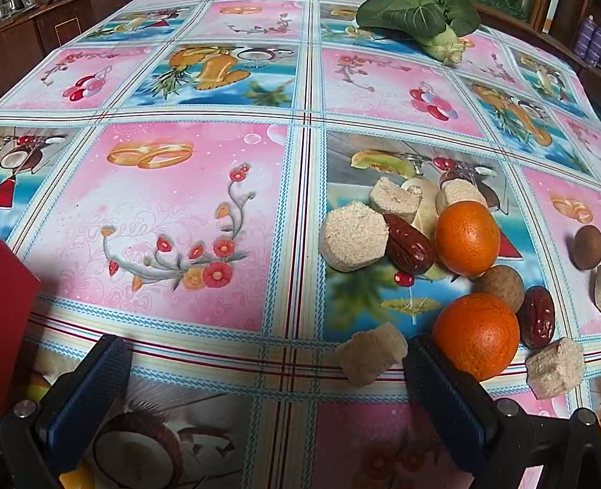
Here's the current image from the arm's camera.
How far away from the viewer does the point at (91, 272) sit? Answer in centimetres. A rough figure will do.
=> 12 centimetres.
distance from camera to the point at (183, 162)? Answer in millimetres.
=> 166 millimetres.
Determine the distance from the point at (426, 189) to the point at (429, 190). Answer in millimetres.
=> 2 millimetres.
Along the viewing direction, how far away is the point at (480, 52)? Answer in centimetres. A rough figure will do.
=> 34 centimetres.
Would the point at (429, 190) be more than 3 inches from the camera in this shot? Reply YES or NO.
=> YES.
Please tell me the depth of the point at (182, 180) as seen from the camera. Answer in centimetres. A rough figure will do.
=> 16 centimetres.
